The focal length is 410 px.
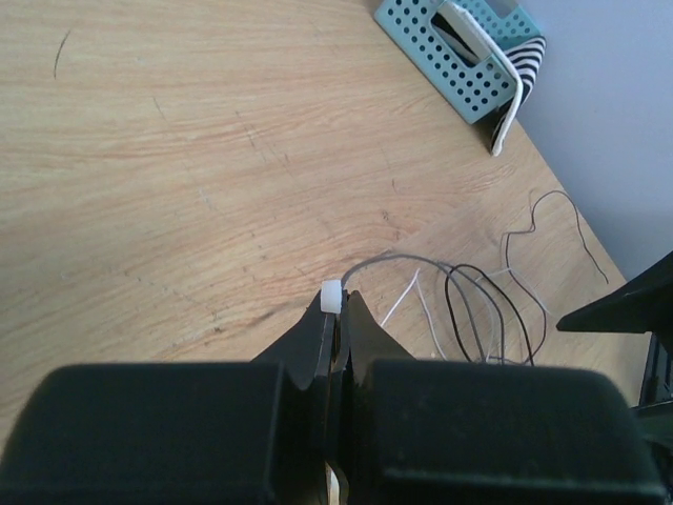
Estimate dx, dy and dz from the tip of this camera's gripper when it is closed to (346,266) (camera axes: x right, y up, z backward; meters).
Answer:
(0.013, 0.008, -0.161)

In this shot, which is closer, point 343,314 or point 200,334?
point 343,314

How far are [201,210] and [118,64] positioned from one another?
0.112 m

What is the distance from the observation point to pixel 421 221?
393 mm

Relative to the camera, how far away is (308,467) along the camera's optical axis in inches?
2.42

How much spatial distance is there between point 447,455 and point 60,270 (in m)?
0.219

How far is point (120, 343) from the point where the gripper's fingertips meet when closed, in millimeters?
114

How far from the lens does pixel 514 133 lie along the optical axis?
2.115 feet

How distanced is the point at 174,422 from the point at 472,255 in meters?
0.418

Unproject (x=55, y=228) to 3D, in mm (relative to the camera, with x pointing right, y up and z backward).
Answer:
(-140, 12, -203)

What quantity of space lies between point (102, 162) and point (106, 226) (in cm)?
4.1

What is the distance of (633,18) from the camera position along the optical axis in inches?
23.57

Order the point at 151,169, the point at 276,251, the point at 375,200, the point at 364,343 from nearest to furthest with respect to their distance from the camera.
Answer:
the point at 364,343
the point at 151,169
the point at 276,251
the point at 375,200

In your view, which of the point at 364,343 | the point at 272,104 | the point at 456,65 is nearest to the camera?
the point at 364,343

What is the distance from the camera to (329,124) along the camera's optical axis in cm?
37.2

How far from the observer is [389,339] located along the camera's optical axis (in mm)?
96

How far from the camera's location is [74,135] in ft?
0.751

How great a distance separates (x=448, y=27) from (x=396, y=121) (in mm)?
146

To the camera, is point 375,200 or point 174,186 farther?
point 375,200

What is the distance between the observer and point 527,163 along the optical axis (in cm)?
62.0

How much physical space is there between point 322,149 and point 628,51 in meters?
0.566

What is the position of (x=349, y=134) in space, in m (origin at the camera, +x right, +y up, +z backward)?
(0.012, 0.111, -0.385)

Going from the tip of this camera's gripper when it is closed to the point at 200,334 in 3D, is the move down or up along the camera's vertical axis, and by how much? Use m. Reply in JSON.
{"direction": "down", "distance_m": 0.026}

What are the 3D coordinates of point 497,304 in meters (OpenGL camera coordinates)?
(0.160, -0.051, -0.409)

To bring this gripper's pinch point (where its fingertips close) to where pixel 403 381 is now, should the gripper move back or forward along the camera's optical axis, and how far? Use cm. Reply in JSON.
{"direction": "back", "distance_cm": 11.6}

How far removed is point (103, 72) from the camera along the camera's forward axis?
25.7 centimetres

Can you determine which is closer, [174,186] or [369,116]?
[174,186]
